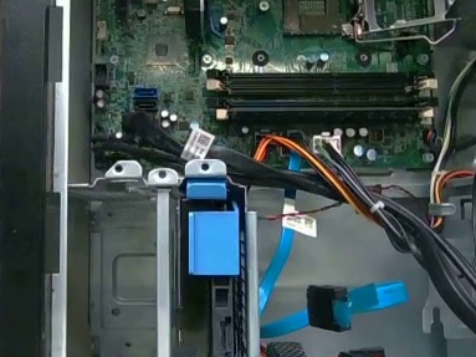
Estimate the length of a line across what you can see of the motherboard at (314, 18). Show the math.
Physical span ≈ 24.6 cm
Endpoints: (97, 14), (450, 22)
Span in the image = √((450 - 97)² + (22 - 14)²) = 353 px
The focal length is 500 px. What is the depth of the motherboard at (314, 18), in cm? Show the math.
Distance from the camera = focal length · physical span / span in the image = 500 · 24.6 / 353 = 34.8 cm
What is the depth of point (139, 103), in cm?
34.5
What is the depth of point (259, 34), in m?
0.358
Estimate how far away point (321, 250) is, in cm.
36.2
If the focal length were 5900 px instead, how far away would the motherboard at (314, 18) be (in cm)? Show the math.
Distance from the camera = focal length · physical span / span in the image = 5900 · 24.6 / 353 = 411.2 cm
